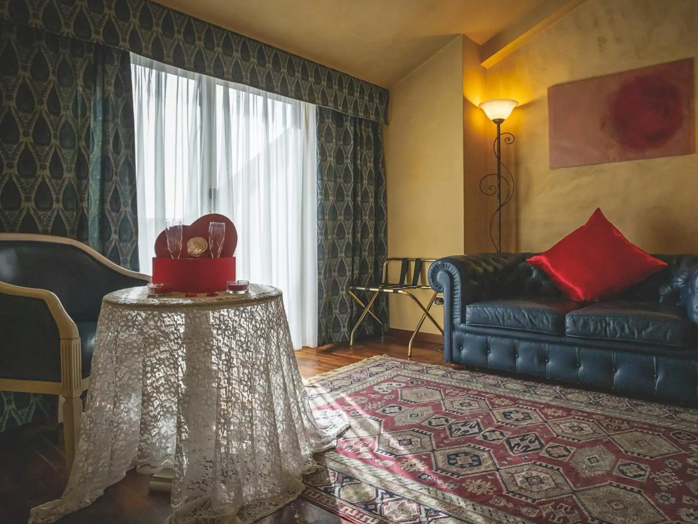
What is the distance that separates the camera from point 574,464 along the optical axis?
1927 millimetres

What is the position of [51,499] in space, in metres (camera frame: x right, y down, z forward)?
(-1.07, 0.86, 1.86)

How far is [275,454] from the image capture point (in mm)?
1784

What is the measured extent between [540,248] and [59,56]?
364 centimetres

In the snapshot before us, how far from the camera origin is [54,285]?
2.46m

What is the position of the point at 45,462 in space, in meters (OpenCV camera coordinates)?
(-1.28, 0.85, 2.17)

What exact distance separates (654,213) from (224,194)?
126 inches

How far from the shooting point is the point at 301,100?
3.91 m

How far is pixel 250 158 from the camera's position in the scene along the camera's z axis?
366 cm

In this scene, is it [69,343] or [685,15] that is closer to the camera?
[69,343]

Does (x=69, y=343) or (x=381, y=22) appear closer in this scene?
(x=69, y=343)

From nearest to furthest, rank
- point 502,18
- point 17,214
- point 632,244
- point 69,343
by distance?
point 69,343 → point 17,214 → point 632,244 → point 502,18

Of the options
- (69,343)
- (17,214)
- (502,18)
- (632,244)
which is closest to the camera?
(69,343)

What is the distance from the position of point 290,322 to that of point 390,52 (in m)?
2.43

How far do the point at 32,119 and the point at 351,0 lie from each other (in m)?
2.15

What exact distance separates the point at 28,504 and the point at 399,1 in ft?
11.7

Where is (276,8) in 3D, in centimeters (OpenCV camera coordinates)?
(-49, -171, 329)

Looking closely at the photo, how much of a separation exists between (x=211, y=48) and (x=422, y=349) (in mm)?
2780

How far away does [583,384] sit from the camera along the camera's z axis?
2.97 metres

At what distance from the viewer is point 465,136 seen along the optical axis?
410cm

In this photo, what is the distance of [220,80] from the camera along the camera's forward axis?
11.2 ft

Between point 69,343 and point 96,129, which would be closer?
point 69,343

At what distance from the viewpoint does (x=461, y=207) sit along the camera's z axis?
412 centimetres
